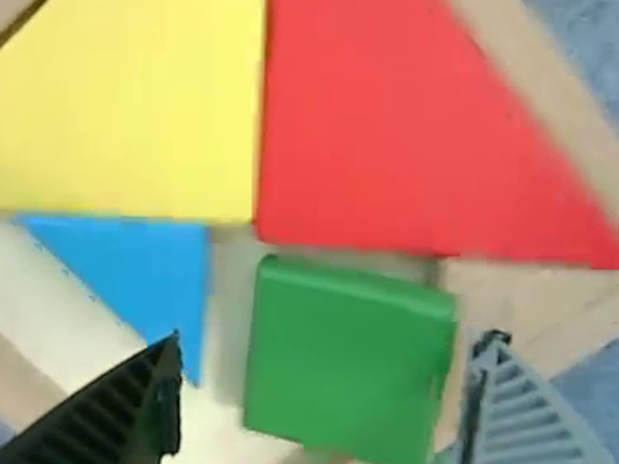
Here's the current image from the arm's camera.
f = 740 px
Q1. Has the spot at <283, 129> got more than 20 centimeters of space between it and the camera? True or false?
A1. false

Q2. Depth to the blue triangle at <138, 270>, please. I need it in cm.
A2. 12.9 centimeters

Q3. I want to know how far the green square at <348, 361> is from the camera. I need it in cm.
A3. 13.2 centimeters

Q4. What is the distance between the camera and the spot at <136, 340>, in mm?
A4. 142 millimeters

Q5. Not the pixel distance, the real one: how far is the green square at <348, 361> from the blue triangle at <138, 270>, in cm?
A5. 4.1 centimeters

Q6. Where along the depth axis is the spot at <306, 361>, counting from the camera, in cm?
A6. 13.3 centimeters

